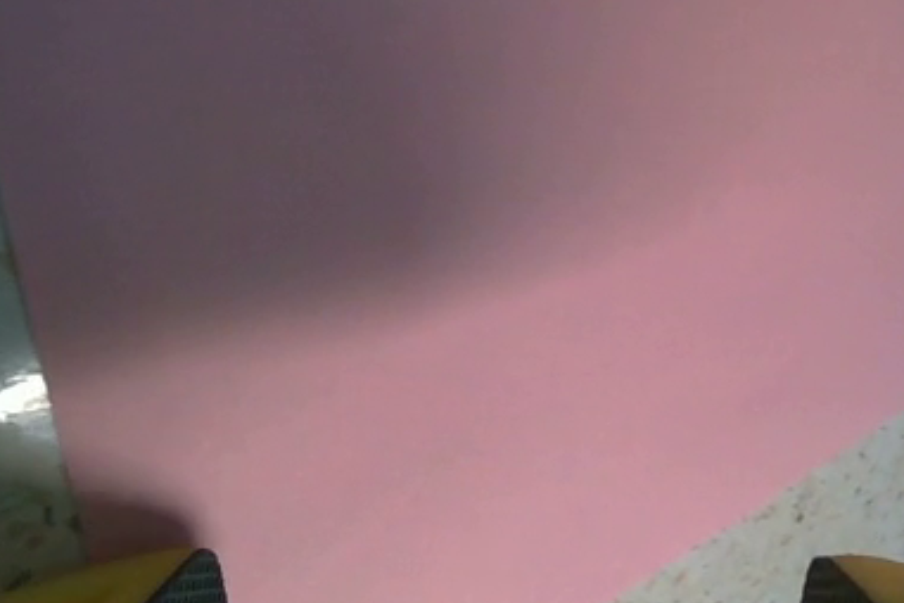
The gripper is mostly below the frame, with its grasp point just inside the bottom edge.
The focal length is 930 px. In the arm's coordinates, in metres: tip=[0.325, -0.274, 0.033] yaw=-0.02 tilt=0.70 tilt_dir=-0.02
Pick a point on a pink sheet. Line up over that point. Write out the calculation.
Pink sheet: pixel (527, 98)
Where the gripper would land: (394, 488)
Gap right in the picture: about 0.019 m
Gap up in the picture: about 0.043 m
Picture right, in the arm's axes = (cos(yaw), sin(yaw)) = (cos(-0.02), sin(-0.02)) = (1.000, -0.020)
Picture up, in the arm's axes = (-sin(yaw), cos(yaw)) = (0.020, 1.000)
Move = gap right * picture right + gap up * picture up = 0.019 * (1.000, -0.020) + 0.043 * (0.020, 1.000) = (0.020, 0.043) m
New position = tip + move = (0.325, -0.274) + (0.020, 0.043) = (0.345, -0.231) m
Length of the move = sqrt(0.020^2 + 0.043^2) = 0.047 m
Lined up before the move (within 0.02 m)? 0.047 >= 0.02, so no
